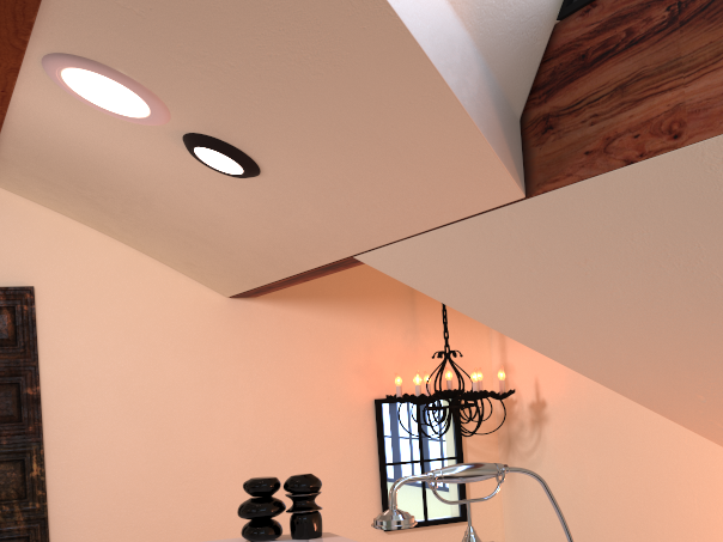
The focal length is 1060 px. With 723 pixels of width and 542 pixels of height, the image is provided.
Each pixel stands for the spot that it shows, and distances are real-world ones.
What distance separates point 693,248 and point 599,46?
46 centimetres

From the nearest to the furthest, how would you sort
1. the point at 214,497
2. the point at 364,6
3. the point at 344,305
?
the point at 364,6 < the point at 214,497 < the point at 344,305

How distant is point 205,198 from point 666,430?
6.49 feet

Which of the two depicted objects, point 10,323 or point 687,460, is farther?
point 10,323

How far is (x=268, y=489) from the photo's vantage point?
3338 mm

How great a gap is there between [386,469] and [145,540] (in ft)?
3.82

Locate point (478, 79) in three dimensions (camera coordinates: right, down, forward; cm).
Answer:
(25, -41, 229)

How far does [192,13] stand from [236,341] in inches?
105

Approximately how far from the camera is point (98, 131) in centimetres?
331

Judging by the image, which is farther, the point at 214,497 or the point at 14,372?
the point at 214,497

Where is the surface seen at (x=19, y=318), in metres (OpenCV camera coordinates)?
(-1.41, 0.20, 4.44)

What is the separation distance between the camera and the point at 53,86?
307 cm

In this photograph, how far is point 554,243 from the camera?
2503mm

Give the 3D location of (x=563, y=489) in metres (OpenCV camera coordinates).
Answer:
(0.92, 1.00, 4.75)

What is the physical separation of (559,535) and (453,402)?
79 centimetres

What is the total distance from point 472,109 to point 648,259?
0.49 m

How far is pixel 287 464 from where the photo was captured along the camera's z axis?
4852 mm

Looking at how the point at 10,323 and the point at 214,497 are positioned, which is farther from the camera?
the point at 214,497

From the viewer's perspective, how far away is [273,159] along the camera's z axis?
2952 millimetres

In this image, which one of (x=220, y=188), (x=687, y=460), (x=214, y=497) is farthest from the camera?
(x=214, y=497)

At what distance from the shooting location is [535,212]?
2475 millimetres

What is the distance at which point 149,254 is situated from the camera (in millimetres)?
4694

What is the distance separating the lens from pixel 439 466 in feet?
16.9
